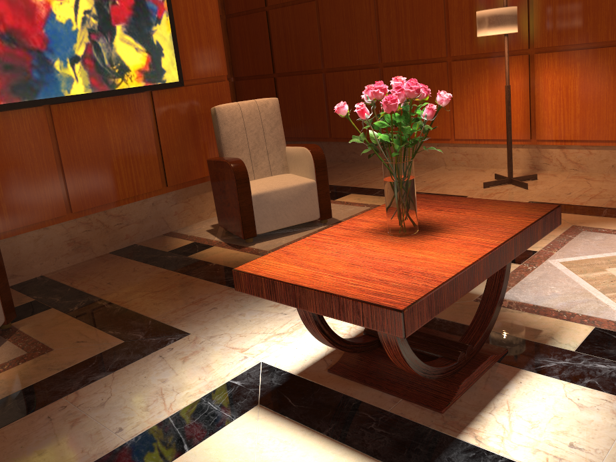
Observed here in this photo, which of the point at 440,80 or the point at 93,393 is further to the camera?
the point at 440,80

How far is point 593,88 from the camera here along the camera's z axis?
486 cm

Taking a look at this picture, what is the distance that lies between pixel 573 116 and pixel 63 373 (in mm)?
4422

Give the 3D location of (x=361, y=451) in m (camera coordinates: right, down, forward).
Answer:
(0.17, 0.70, 1.93)

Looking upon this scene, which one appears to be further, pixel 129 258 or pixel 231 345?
pixel 129 258

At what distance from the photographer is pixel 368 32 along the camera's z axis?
6.15 m

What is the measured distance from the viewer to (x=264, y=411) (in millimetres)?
2190

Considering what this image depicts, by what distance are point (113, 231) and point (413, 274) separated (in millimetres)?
3071

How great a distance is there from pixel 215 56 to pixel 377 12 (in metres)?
2.09

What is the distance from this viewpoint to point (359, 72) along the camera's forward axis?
638 centimetres

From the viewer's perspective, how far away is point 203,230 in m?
4.70

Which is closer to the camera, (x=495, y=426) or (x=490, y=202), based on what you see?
(x=495, y=426)

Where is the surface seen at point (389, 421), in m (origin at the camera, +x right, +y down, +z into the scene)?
(0.28, 0.65, 2.06)

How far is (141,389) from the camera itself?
2.43 metres

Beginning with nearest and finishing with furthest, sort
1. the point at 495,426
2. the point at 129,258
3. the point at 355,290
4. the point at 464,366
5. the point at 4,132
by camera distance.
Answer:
the point at 355,290, the point at 495,426, the point at 464,366, the point at 4,132, the point at 129,258

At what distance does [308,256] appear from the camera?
2.15 metres

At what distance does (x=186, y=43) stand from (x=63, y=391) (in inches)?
119

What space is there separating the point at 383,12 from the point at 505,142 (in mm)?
1826

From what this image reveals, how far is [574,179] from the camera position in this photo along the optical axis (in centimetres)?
497

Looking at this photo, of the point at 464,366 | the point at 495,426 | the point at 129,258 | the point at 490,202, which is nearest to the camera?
the point at 495,426

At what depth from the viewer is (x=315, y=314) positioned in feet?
7.03

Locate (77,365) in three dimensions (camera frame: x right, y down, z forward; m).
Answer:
(-1.05, 0.61, 2.69)

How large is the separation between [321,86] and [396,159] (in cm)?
485
